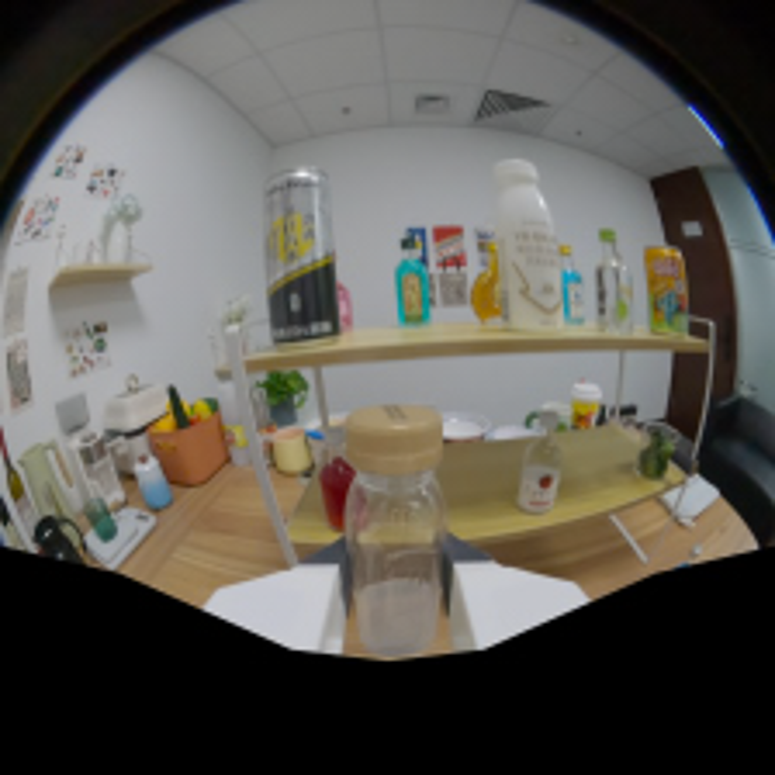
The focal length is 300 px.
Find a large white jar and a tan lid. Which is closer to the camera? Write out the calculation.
Large white jar: pixel (531, 288), depth ≈ 19.4 cm
Tan lid: pixel (392, 441), depth ≈ 9.0 cm
Compare the depths: 9.0 < 19.4
Closer: tan lid
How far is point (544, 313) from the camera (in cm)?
19.6
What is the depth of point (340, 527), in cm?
25.6
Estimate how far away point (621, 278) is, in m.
0.185
